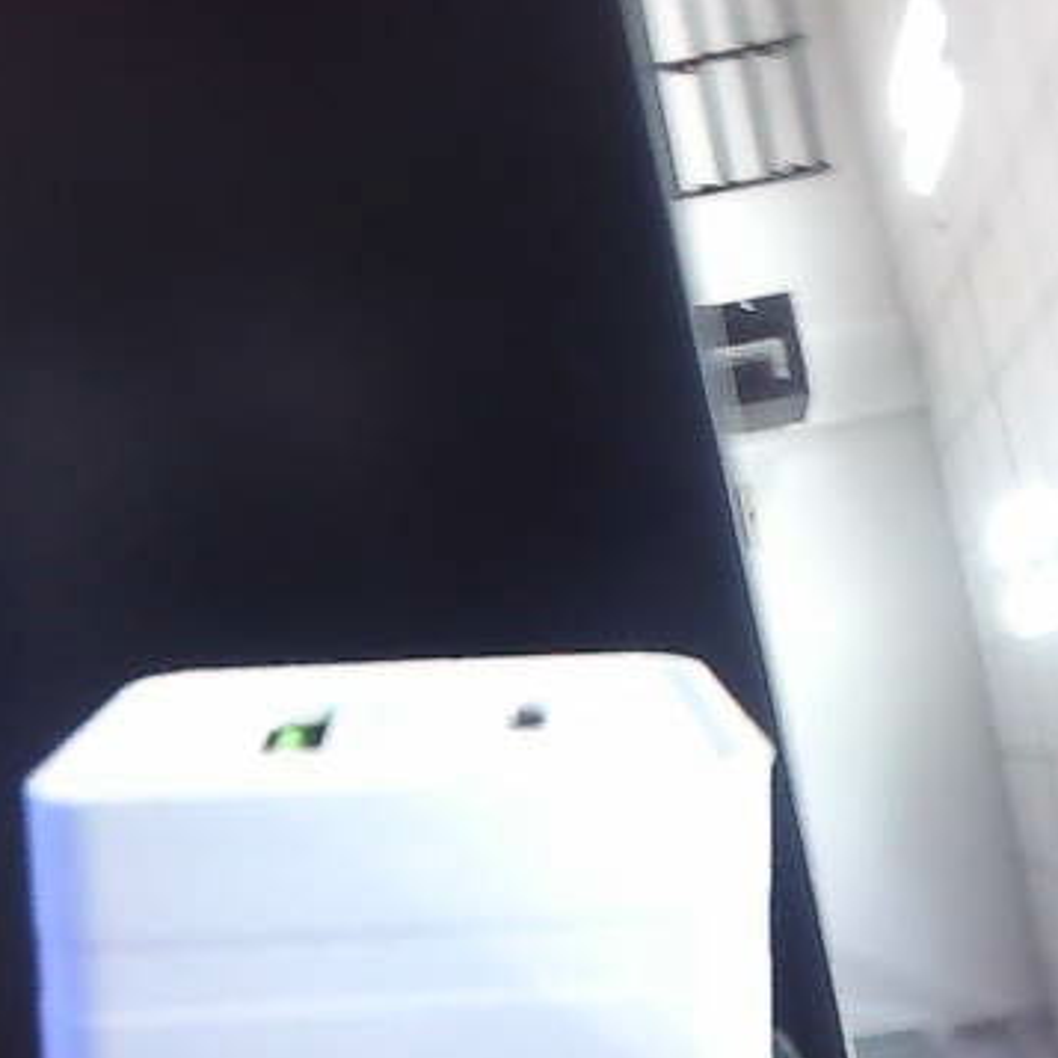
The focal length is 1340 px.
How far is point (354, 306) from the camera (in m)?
0.367
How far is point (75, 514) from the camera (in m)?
0.373
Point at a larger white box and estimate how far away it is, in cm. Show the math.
Location: (416, 982)
Opposite edges: (40, 951), (766, 951)
Size in the image = 766 − 40 = 726 px
Physical size ≈ 4.4 cm
Distance = focal length × physical size / size in the image = 1340 × 4.4 / 726 = 8.1 cm
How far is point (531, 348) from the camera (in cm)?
35.9
